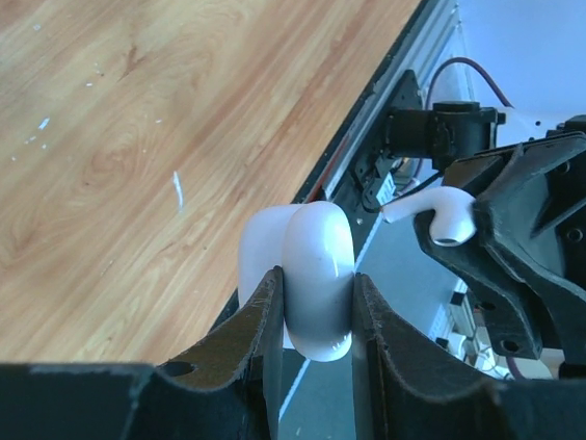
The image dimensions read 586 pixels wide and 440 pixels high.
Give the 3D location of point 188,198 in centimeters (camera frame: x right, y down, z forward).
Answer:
(-8.3, -1.7, 36.8)

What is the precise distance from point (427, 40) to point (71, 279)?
594 mm

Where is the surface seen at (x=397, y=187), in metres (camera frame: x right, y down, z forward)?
(0.151, -0.046, 0.641)

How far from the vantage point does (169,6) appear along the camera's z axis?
0.332 m

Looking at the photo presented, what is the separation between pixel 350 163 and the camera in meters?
0.545

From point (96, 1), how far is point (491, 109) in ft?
1.301

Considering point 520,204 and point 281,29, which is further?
point 281,29

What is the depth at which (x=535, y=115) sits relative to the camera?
48.0 cm

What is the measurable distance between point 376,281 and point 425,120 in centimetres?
23.6

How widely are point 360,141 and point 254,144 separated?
0.189m

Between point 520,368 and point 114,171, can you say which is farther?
point 114,171

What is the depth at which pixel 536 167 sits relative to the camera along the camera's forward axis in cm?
15.3

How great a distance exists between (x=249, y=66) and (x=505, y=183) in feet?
0.989

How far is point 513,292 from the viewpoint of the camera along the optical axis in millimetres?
181

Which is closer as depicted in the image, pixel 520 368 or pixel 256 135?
pixel 520 368

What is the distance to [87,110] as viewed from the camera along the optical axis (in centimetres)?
29.7

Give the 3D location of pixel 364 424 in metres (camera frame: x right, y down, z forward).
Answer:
(0.018, 0.050, 0.108)

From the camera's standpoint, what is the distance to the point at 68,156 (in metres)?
0.291

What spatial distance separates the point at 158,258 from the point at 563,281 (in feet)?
0.923

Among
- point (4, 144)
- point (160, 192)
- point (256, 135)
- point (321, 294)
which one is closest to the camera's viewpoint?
point (321, 294)

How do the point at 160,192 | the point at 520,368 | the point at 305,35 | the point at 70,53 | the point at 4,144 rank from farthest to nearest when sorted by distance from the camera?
the point at 305,35
the point at 160,192
the point at 70,53
the point at 4,144
the point at 520,368

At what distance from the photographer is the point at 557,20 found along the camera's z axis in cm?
67.4

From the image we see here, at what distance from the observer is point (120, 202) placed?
1.058 ft
